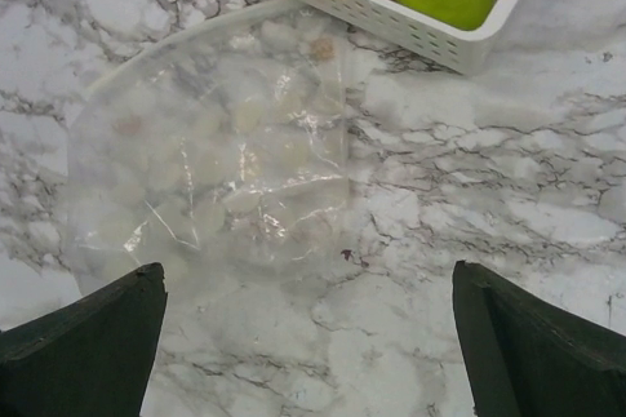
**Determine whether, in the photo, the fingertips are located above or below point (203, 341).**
above

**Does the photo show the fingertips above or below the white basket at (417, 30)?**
below

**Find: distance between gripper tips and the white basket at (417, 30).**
25.6cm

